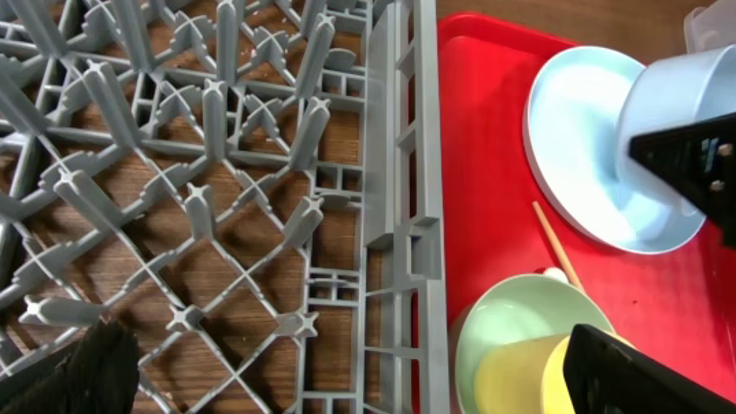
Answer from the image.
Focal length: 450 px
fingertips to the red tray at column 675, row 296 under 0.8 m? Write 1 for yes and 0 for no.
1
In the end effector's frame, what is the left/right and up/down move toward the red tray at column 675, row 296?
0.264 m to the right, 0.163 m down
